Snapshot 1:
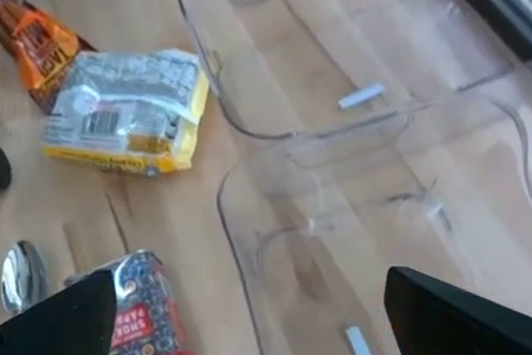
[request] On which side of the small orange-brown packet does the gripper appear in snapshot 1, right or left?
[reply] right
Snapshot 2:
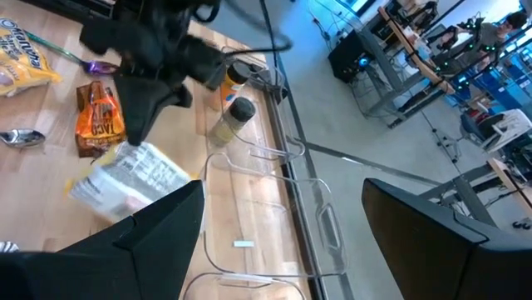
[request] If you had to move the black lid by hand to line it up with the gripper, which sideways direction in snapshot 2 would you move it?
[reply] right
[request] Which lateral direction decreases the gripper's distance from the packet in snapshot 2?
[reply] left
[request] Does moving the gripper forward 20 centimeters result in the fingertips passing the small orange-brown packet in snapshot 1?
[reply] No.
